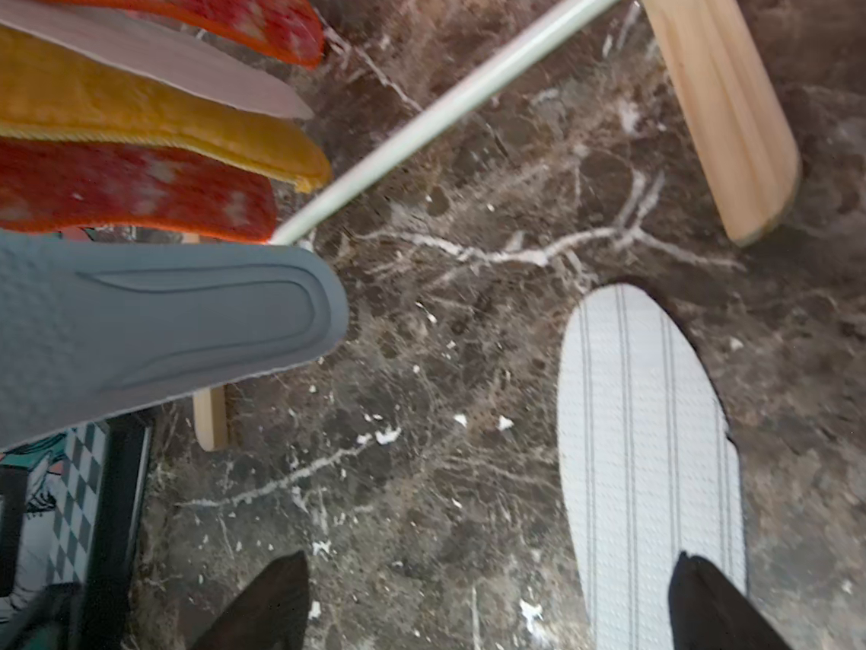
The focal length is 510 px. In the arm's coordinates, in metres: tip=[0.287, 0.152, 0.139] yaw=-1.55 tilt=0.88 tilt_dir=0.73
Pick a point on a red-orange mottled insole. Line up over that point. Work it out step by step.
Red-orange mottled insole: pixel (142, 178)
Going straight down, the gripper lands at: (696, 476)
Error right in the picture: about -0.234 m
Error up in the picture: about 0.128 m
Picture right, in the arm's axes = (cos(yaw), sin(yaw)) = (cos(-1.55), sin(-1.55)) = (0.021, -1.000)
Picture up, in the arm's axes = (-sin(yaw), cos(yaw)) = (1.000, 0.021)
Move = error right * picture right + error up * picture up = -0.234 * (0.021, -1.000) + 0.128 * (1.000, 0.021) = (0.123, 0.237) m
New position = tip + move = (0.287, 0.152) + (0.123, 0.237) = (0.410, 0.389) m
Length of the move = sqrt(0.123^2 + 0.237^2) = 0.267 m
Lined up already (within 0.02 m)? 0.267 >= 0.02, so no
